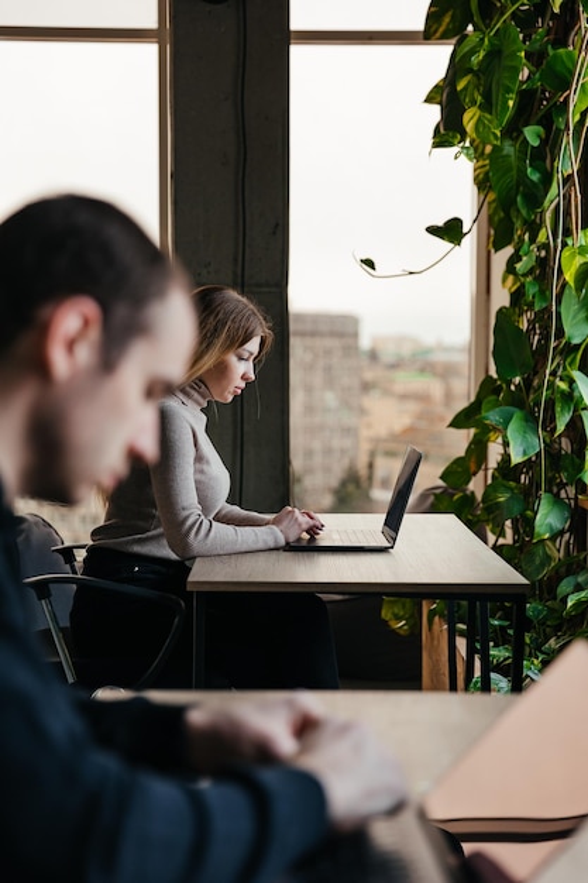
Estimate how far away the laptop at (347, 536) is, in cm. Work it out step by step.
Edge pixels: (293, 551), (421, 452)
Actual size: about 41.9 cm
Apparent size = sqrt((421 - 293)^2 + (551 - 452)^2) = 162 px
Focal length: about 1130 px
Distance = focal length * actual size / apparent size = 1130 * 41.9 / 162 = 292.3 cm
